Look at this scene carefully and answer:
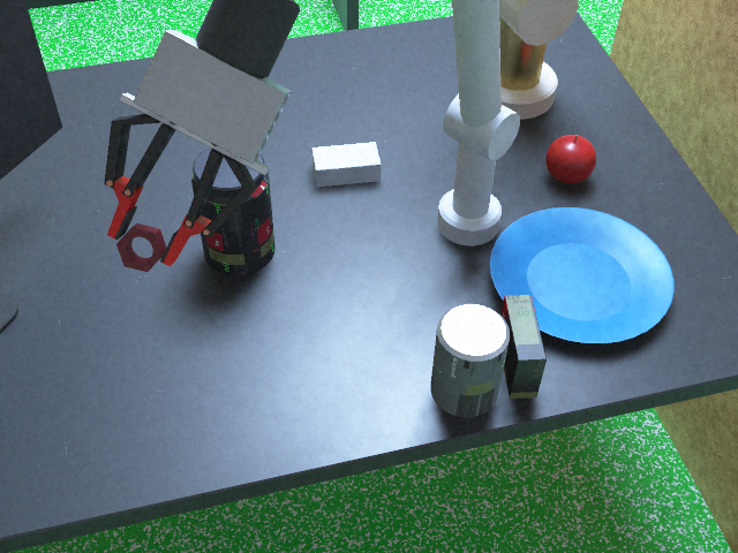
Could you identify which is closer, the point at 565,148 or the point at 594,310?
the point at 594,310

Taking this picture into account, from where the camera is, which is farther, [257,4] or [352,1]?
[352,1]

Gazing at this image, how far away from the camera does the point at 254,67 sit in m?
0.68

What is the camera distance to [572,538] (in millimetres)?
1584

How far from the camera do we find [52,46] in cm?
248.9

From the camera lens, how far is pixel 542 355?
38.43 inches

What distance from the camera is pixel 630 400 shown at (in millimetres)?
1027

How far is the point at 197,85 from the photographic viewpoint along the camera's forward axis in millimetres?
683

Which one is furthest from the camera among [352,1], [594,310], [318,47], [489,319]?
[352,1]

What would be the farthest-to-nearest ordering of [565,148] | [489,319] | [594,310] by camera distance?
[565,148]
[594,310]
[489,319]

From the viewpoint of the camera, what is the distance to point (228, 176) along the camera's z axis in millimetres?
1040

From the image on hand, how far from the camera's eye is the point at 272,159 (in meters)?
1.28

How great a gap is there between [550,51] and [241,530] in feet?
3.06

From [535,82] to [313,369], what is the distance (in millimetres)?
560

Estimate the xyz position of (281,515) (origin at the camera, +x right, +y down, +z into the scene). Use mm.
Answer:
(-149, 409, 1604)

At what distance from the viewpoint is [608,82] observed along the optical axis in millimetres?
1403

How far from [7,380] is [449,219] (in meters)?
0.55

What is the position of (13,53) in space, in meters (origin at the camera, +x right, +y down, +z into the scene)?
(-0.394, -0.247, 1.039)

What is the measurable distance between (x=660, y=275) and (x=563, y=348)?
0.527ft

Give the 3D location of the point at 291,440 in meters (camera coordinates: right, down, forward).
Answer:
(-0.082, 0.173, 0.985)

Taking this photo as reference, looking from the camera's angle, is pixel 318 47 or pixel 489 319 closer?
pixel 489 319

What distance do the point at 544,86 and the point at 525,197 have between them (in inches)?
7.85

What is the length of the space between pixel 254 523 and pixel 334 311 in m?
0.64
